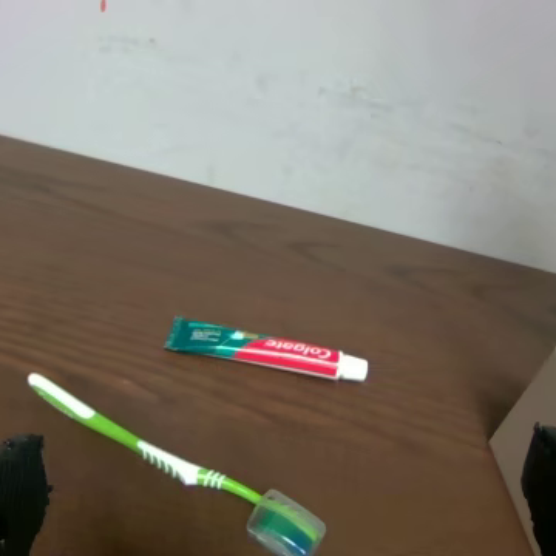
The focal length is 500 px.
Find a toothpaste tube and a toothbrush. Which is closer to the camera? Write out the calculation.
Toothpaste tube: pixel (215, 340), depth ≈ 36.2 cm
Toothbrush: pixel (288, 527), depth ≈ 25.2 cm
Compare the depths: 25.2 < 36.2
Closer to the camera: toothbrush
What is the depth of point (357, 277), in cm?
51.7
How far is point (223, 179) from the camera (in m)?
0.61
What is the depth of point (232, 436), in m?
0.31
